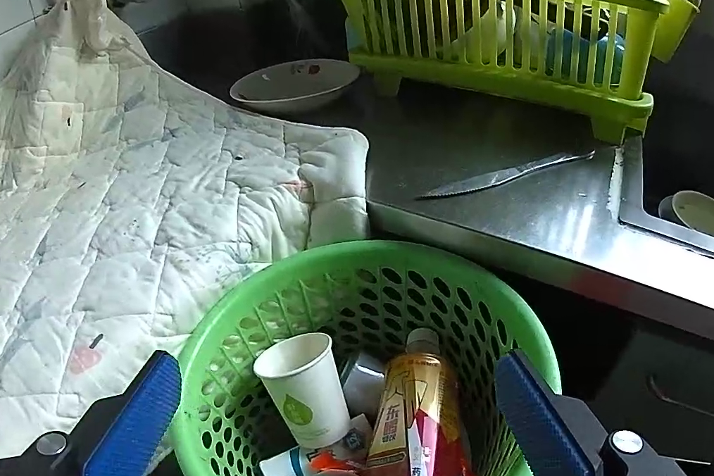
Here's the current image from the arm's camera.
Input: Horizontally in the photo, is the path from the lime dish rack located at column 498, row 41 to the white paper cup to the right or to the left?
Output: Left.
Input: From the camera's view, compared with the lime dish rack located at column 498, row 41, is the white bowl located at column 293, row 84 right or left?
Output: Left.
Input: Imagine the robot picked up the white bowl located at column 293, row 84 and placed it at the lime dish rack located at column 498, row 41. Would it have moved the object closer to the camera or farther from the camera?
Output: Closer.
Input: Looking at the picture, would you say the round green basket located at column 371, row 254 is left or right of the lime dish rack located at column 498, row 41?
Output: Left.
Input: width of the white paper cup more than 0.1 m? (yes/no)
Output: No.
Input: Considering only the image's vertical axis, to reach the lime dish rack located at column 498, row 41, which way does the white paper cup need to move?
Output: Up.
